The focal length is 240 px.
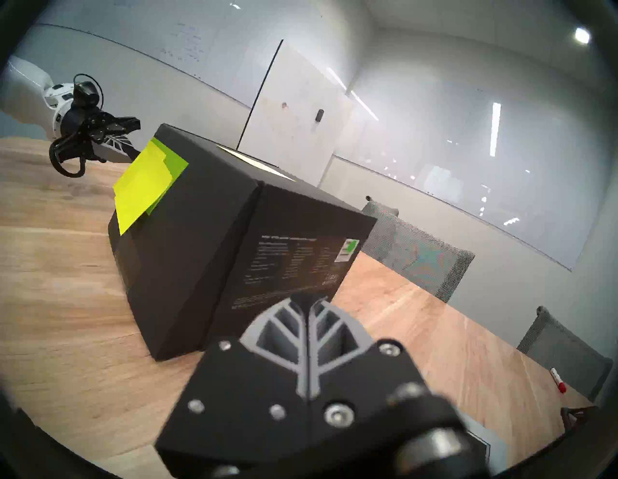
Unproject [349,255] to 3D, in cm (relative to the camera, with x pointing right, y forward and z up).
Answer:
(5.8, 30.7, -2.9)

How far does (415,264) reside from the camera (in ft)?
2.69

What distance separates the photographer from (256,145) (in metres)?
2.05

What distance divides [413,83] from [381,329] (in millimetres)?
2942

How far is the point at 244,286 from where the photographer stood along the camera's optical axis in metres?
0.18

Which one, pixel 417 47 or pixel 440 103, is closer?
pixel 440 103

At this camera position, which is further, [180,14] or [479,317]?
[479,317]

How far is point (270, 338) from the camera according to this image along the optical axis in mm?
84

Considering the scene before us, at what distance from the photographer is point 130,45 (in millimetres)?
1215

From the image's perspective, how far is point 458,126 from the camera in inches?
83.53

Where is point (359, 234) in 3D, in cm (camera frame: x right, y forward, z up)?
(6.8, 29.5, -0.1)

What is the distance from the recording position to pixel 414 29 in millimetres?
2354

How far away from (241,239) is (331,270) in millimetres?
156

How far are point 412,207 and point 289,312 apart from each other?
252.7 cm

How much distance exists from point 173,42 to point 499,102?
9.387 ft

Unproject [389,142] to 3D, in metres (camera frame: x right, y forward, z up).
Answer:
(0.934, 2.535, 1.007)

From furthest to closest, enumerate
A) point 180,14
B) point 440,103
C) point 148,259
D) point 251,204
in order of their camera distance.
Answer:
1. point 440,103
2. point 180,14
3. point 148,259
4. point 251,204

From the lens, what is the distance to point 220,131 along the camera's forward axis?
201.9 cm

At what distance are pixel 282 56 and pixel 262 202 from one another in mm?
2168

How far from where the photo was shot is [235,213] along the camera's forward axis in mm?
150

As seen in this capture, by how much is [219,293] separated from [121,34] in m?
2.00

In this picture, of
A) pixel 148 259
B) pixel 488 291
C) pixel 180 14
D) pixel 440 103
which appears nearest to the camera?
pixel 148 259

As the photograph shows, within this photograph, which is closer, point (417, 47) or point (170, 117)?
point (170, 117)
